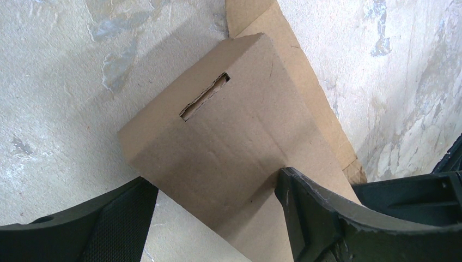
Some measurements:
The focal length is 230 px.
The distance separating the box at column 225, row 128 from the fingertips is 1.6 inches.
